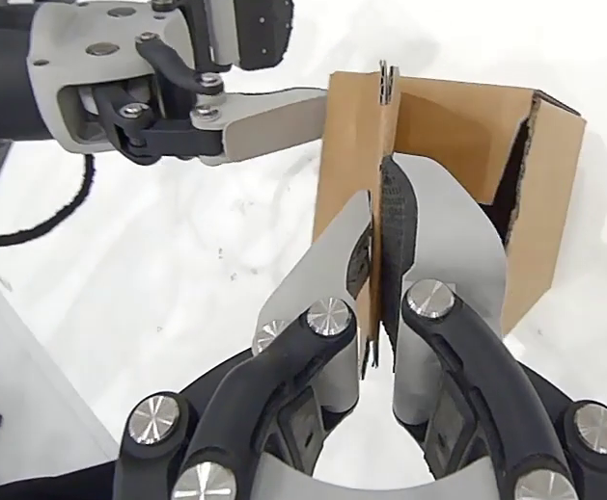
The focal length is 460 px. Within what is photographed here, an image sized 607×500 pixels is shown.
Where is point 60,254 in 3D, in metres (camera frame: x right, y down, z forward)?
(-0.212, 0.001, 0.446)

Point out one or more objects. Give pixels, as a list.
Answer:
- carton (345, 148)

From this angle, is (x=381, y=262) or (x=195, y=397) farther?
(x=381, y=262)

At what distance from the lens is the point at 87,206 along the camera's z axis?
43.3cm

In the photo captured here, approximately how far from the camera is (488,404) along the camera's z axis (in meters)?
0.068

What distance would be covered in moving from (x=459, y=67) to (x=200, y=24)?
0.451ft

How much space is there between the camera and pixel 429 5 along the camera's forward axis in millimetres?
254

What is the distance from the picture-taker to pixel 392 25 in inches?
10.57

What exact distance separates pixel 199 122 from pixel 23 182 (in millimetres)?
412

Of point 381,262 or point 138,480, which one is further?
point 381,262

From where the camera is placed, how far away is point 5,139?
0.672 feet

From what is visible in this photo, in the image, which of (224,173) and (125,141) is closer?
(125,141)

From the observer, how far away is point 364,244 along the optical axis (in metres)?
0.114

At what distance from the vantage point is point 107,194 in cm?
41.8

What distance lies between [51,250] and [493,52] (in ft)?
1.336

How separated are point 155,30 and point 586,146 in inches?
7.83

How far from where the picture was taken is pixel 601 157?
0.192 metres

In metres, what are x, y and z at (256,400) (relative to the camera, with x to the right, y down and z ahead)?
(-0.008, 0.023, 0.077)
